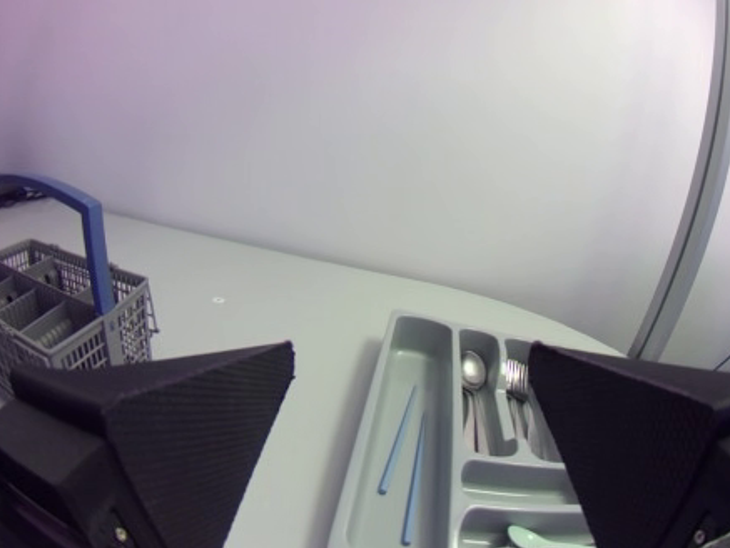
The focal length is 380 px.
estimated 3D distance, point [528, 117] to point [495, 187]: 16.7 centimetres.
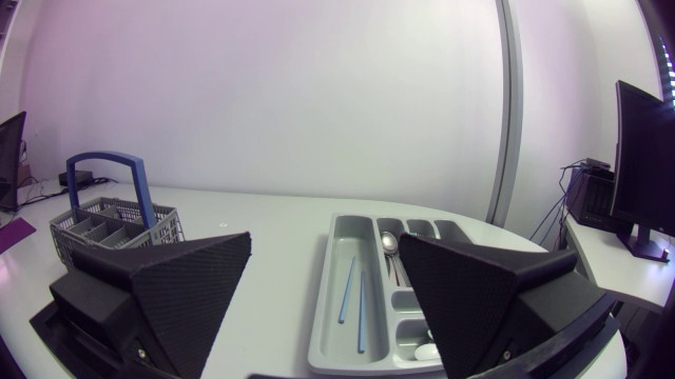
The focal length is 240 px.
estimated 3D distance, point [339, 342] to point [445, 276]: 24.3 centimetres.
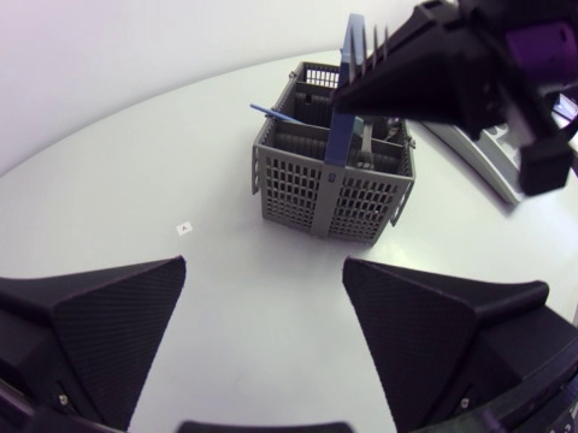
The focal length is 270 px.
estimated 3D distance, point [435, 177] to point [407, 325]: 39.6 centimetres.
